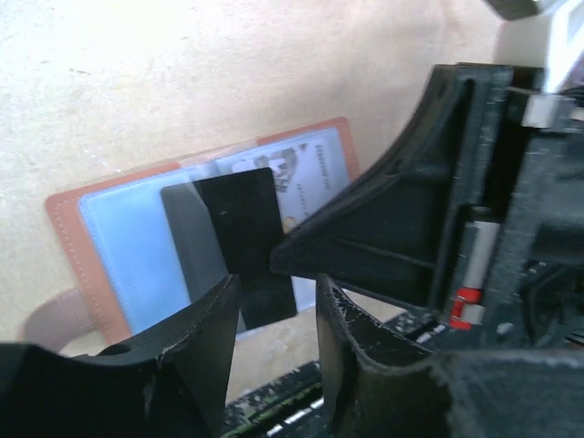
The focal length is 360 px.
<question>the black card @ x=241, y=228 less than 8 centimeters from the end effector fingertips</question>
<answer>yes</answer>
